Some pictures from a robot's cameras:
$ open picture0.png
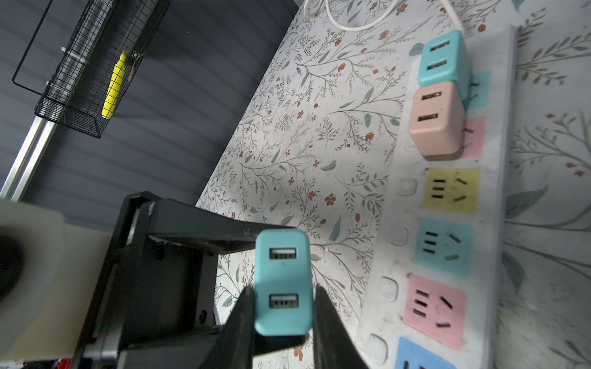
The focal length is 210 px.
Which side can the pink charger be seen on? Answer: Right.
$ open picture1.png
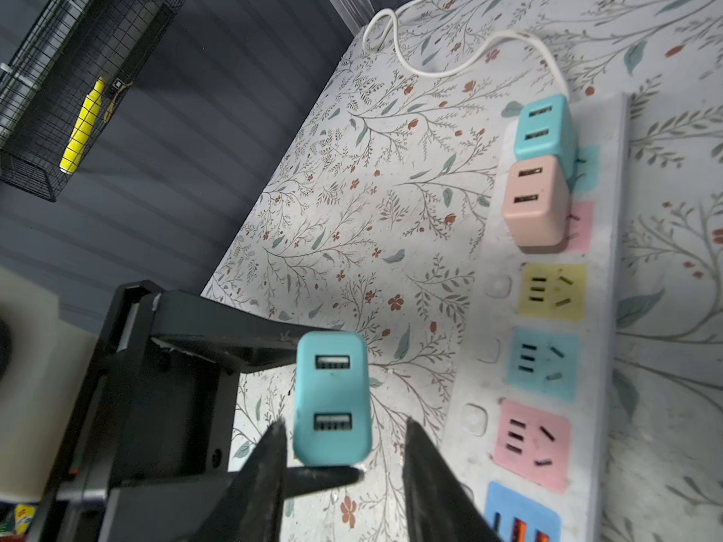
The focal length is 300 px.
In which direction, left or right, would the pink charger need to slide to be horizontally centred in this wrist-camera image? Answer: Left.
